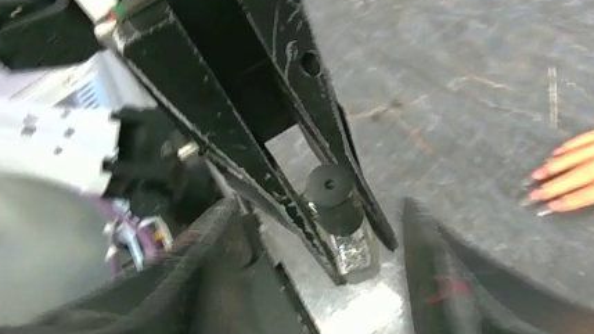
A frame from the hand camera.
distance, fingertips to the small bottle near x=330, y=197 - 0.9 inches.
